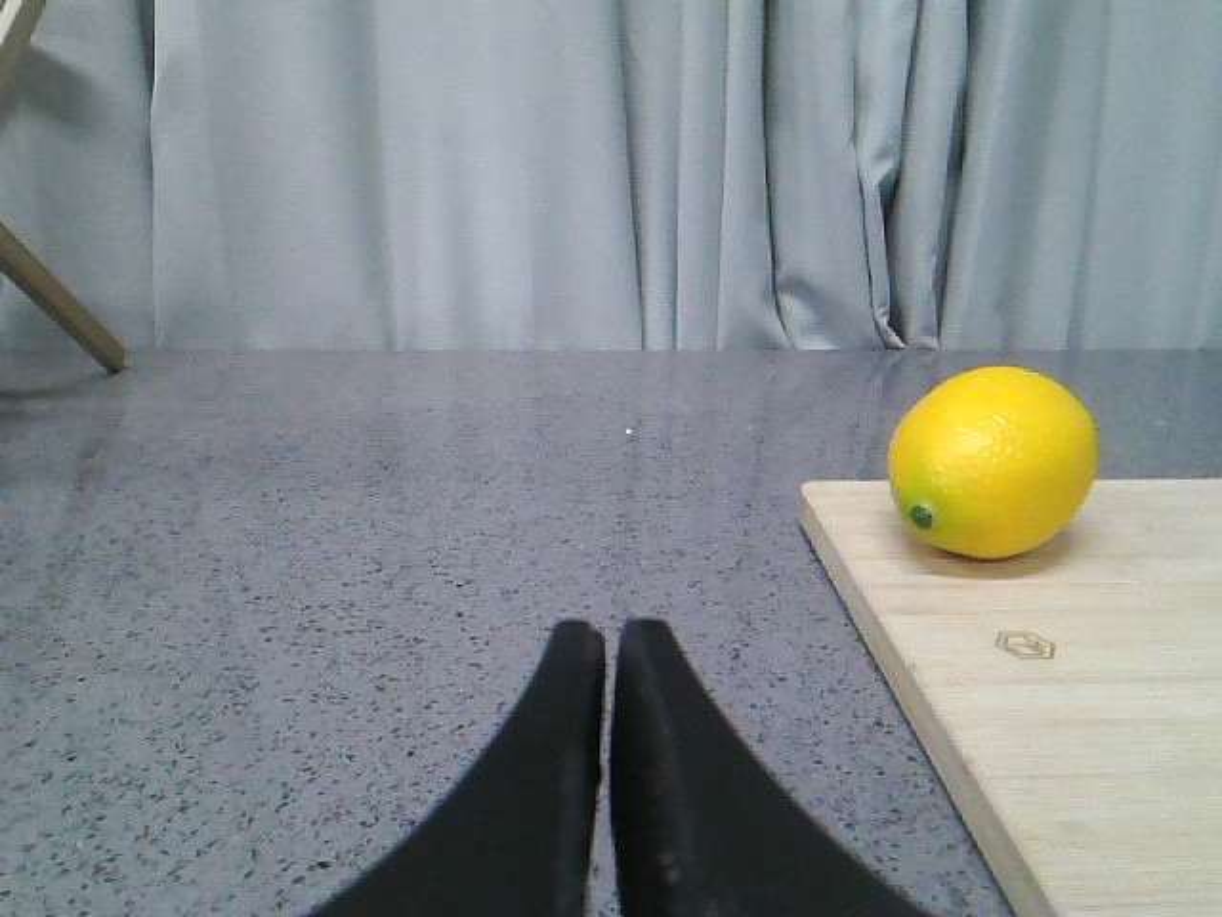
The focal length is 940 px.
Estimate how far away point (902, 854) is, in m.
0.236
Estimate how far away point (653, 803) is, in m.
0.080
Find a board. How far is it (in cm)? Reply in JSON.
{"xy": [1070, 726], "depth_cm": 25.7}
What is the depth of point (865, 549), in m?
0.359
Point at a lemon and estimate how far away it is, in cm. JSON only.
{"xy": [993, 465], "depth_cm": 32.2}
